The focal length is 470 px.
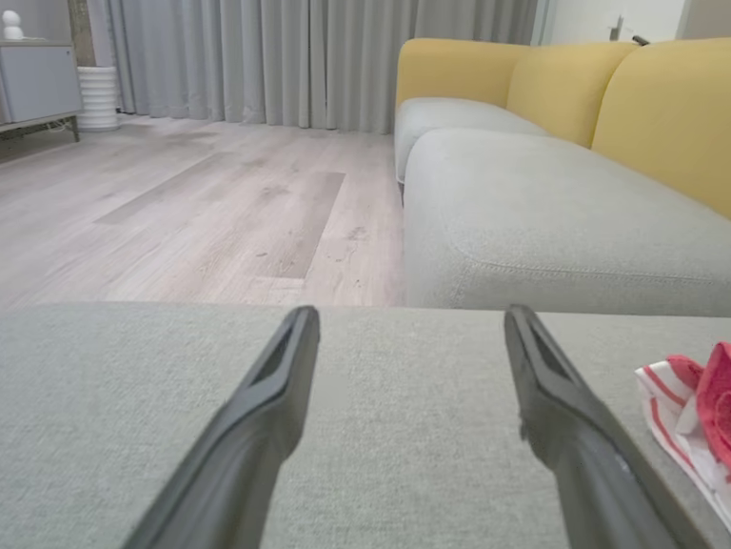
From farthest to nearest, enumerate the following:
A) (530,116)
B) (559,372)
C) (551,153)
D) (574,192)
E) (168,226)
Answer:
(530,116) > (168,226) > (551,153) > (574,192) > (559,372)

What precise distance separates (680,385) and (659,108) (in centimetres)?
116.6

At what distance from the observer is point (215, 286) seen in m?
1.18

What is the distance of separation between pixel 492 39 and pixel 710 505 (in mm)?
3611

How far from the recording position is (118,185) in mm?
1925

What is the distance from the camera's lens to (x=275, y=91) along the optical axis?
345.7 cm

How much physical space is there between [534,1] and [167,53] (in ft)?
8.52

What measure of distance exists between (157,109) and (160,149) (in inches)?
47.41

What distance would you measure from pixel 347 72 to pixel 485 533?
11.691 ft

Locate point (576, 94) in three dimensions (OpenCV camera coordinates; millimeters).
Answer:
(747, -639, 1589)

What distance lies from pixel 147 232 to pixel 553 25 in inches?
103.33

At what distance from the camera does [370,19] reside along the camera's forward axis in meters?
3.24

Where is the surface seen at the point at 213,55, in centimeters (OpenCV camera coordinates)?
(-106.4, -154.4, 338.4)

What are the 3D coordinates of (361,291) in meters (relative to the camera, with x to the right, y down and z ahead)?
(-0.009, 0.042, 1.195)

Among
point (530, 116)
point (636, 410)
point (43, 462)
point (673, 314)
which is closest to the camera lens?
point (43, 462)

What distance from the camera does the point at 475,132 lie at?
4.471 ft

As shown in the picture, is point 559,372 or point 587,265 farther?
point 587,265

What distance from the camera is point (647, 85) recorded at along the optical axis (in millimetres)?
1176

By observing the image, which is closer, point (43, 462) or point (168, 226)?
point (43, 462)

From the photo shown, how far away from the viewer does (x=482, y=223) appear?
0.65 m

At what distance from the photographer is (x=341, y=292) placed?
3.874ft

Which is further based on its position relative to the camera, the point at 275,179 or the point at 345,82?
the point at 345,82

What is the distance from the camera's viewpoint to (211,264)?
129.5 cm
